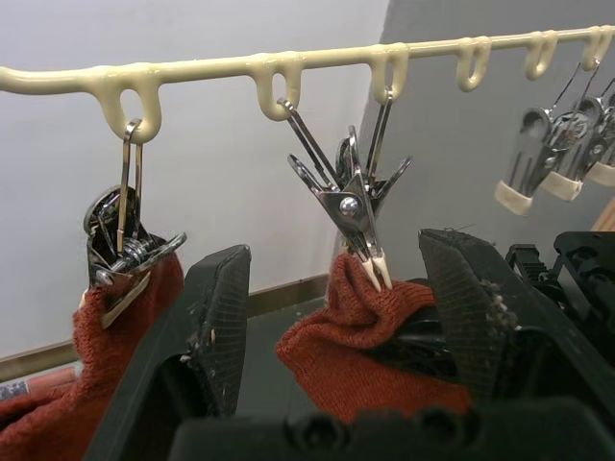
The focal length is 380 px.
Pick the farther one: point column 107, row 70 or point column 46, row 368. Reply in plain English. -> It's point column 46, row 368.
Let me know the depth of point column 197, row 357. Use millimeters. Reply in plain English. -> 65 millimetres or so.
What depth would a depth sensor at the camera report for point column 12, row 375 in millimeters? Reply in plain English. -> That's 847 millimetres.
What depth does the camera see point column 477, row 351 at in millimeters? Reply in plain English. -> Estimated at 76 millimetres.
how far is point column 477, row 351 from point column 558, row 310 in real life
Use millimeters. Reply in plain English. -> Roughly 17 millimetres.
